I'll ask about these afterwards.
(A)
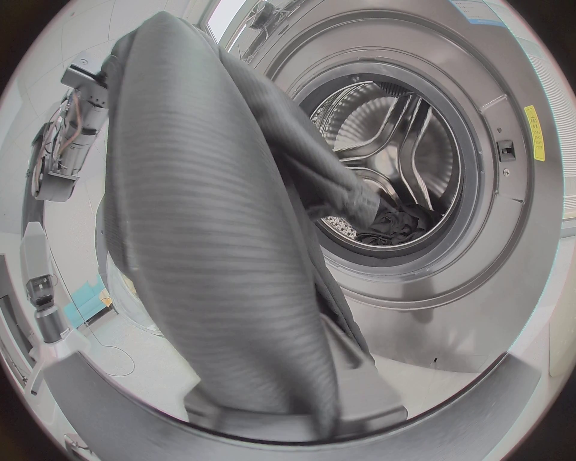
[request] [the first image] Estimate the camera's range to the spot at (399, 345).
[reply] Approximately 0.25 metres.
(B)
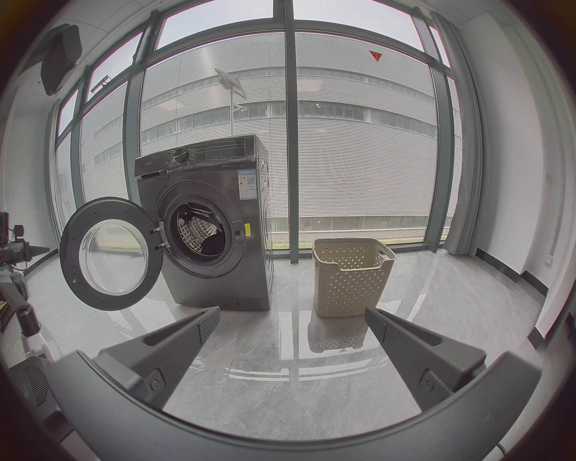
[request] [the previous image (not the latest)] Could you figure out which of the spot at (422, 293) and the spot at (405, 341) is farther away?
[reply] The spot at (405, 341).
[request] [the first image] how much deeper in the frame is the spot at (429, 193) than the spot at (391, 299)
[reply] Approximately 0.09 metres.
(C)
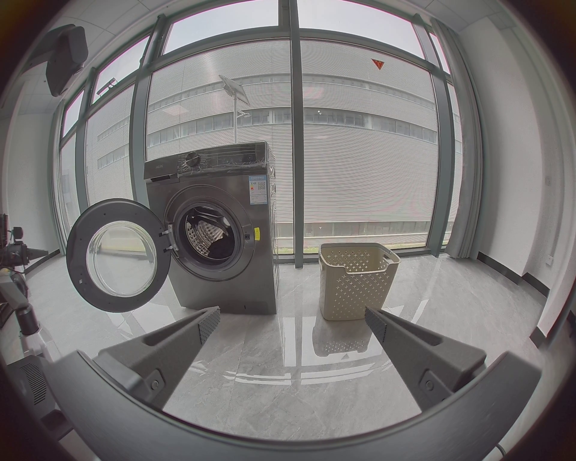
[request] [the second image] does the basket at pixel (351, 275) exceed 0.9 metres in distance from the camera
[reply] No.
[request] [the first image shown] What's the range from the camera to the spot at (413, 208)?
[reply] Approximately 0.29 metres.
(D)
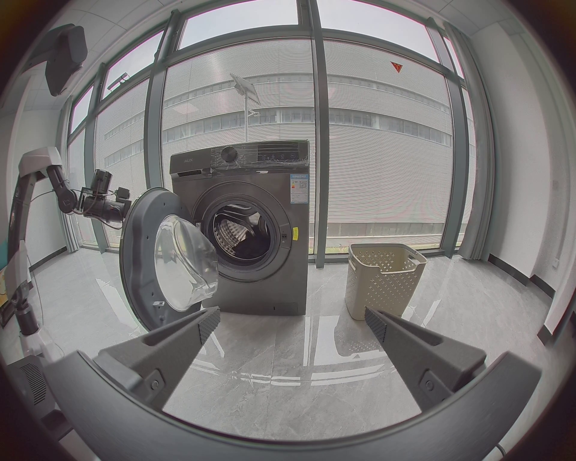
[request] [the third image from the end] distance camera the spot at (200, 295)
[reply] Approximately 0.73 metres.
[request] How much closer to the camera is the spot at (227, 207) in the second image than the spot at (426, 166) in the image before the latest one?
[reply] 0.53 metres.
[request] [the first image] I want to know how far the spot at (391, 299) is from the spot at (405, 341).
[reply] Approximately 0.13 metres.
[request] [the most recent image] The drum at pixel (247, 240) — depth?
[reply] Approximately 0.69 metres.
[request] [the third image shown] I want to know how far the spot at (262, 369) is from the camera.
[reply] Approximately 0.49 metres.
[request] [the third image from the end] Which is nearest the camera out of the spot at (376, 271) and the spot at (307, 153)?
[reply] The spot at (376, 271).
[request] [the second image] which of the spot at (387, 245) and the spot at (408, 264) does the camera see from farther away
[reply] The spot at (387, 245).
